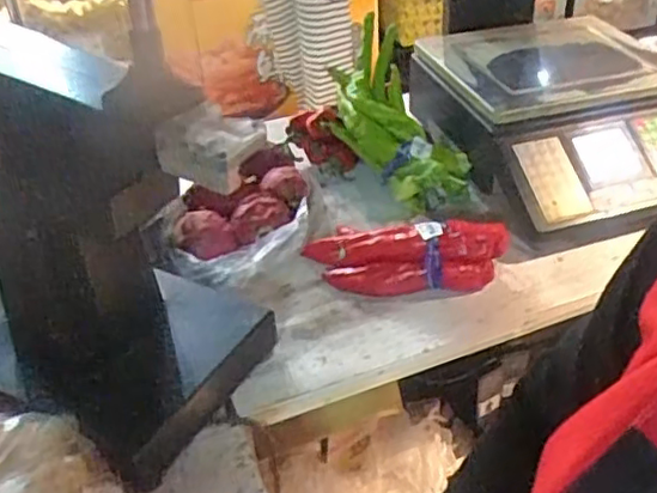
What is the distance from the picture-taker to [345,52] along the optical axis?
2380 millimetres

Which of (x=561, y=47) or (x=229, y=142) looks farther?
(x=561, y=47)

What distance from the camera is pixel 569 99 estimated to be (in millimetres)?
972

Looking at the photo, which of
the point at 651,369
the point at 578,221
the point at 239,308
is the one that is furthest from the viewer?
the point at 578,221

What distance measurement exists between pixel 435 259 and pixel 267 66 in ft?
6.133

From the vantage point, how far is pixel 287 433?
82.9cm

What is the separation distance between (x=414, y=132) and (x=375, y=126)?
57mm

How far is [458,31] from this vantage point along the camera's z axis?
3.776ft

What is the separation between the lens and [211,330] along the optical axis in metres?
0.777

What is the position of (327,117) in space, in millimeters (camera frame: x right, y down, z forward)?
(-1, -190, 1080)

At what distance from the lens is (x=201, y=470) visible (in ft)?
2.349

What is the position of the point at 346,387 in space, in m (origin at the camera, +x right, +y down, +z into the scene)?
(0.021, 0.153, 0.805)

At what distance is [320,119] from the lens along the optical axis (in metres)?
1.076

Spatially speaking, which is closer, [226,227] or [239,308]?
[239,308]

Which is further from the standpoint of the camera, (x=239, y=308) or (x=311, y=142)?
(x=311, y=142)

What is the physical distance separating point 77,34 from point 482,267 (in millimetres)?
2108

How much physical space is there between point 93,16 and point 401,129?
1757 millimetres

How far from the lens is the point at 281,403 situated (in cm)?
78.2

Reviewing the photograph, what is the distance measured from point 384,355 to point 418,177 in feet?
0.888

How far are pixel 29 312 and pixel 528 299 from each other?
54.0cm

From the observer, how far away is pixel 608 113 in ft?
3.171

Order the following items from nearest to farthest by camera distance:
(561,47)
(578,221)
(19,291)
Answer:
(19,291), (578,221), (561,47)

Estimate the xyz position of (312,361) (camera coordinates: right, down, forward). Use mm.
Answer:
(-16, 127, 822)
